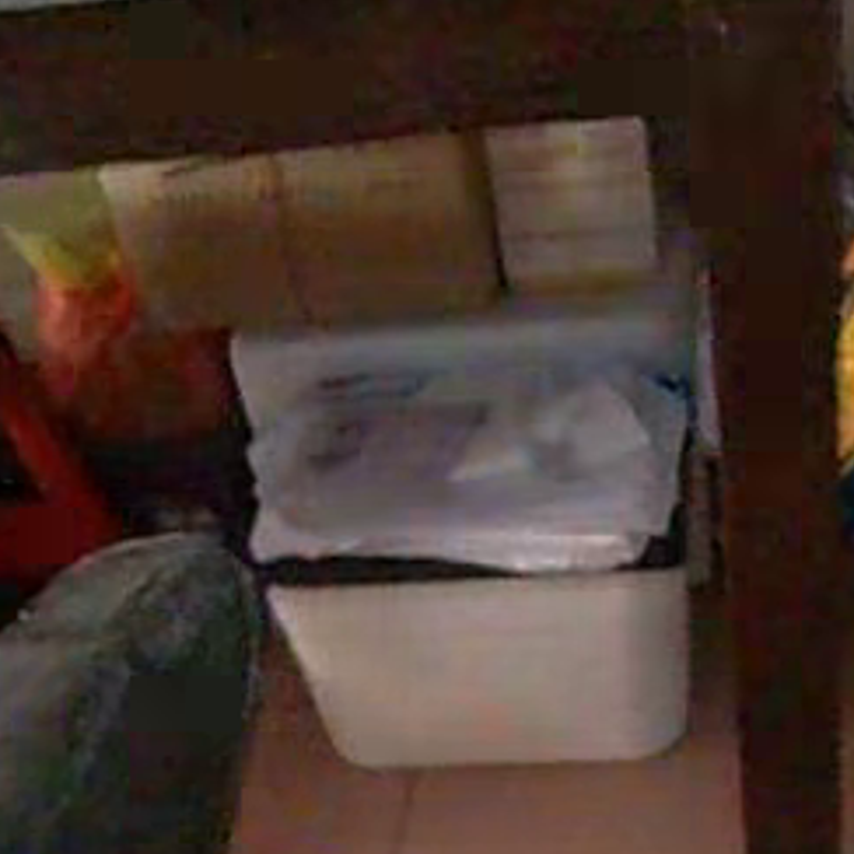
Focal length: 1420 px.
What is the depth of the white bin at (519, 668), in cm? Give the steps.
Real size: about 28.8 cm
Opposite edges: (310, 680), (687, 660)
Apparent size = sqrt((687 - 310)^2 + (680 - 660)^2) = 378 px
Distance = focal length * real size / apparent size = 1420 * 28.8 / 378 = 108.2 cm
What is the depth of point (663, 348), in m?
1.082
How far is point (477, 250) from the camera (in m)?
1.115
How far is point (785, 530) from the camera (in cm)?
71.4
